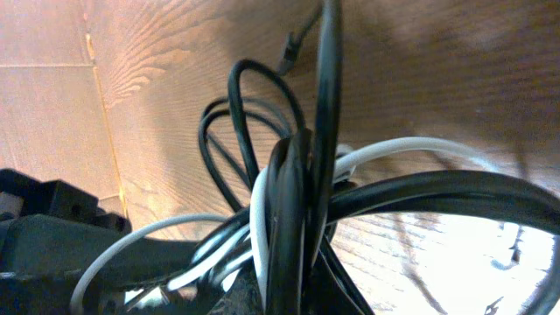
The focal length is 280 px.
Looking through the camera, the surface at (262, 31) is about 7 in away.
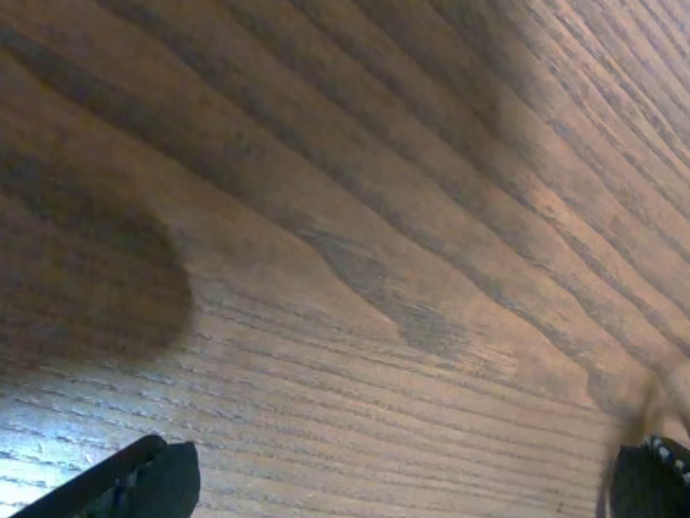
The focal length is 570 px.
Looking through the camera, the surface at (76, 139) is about 4 in away.
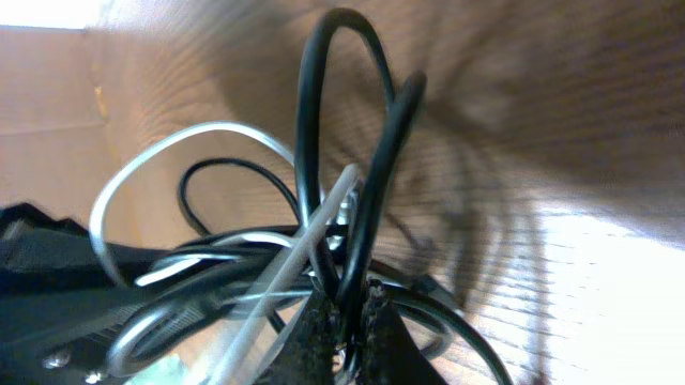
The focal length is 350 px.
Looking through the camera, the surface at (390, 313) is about 3 in away.
